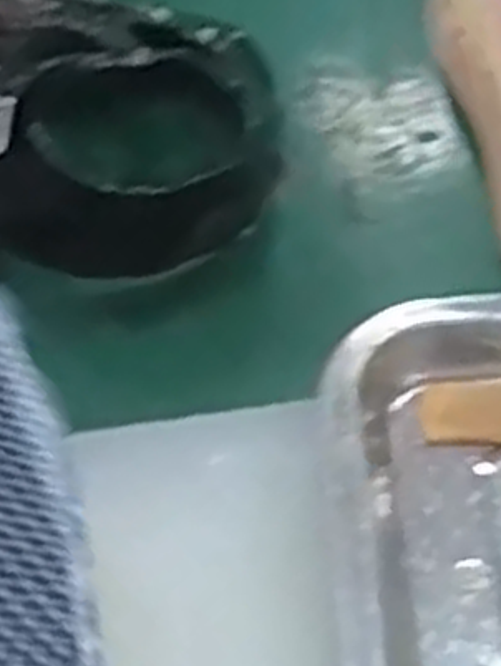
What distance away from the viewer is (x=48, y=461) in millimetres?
316

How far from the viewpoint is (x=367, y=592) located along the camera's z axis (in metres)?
0.37

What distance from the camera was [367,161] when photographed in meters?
0.56

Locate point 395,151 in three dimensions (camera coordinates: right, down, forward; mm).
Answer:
(66, -83, 560)

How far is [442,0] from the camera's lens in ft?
1.92

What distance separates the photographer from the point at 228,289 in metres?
0.54

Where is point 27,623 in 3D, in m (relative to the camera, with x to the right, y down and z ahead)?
(-0.050, 0.066, 0.293)

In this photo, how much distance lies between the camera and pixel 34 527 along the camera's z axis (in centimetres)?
30.5

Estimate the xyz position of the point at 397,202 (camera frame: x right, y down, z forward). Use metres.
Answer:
(0.066, -0.059, 0.555)

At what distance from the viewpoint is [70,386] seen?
0.53m

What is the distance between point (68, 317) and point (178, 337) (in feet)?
0.15

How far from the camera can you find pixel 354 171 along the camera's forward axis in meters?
0.56

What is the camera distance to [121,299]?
53.2 centimetres
